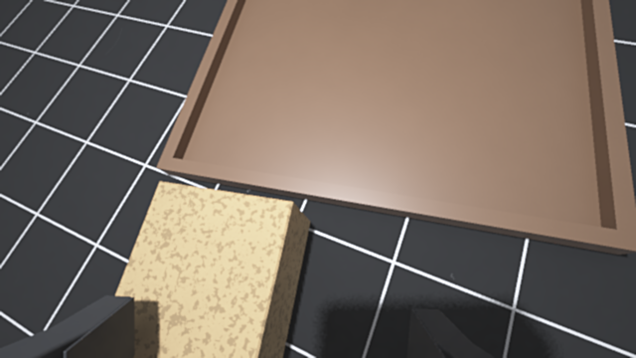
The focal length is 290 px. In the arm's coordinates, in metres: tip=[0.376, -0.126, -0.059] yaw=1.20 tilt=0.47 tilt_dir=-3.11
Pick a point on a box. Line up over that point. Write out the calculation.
Box: at (215, 273)
Going straight down, the gripper lands at: (298, 318)
Offset right in the image: about -0.024 m
Offset up in the image: about 0.018 m
Image right, in the arm's axes = (cos(yaw), sin(yaw)) = (cos(1.20), sin(1.20)) = (0.362, 0.932)
Image up, in the arm's axes = (-sin(yaw), cos(yaw)) = (-0.932, 0.362)
Move = offset right * image right + offset up * image up = -0.024 * (0.362, 0.932) + 0.018 * (-0.932, 0.362) = (-0.025, -0.016) m
Goal = tip + move = (0.376, -0.126) + (-0.025, -0.016) = (0.351, -0.142) m
Length of the move = sqrt((-0.025)^2 + (-0.016)^2) = 0.030 m
Lined up already (within 0.02 m)? 0.030 >= 0.02, so no
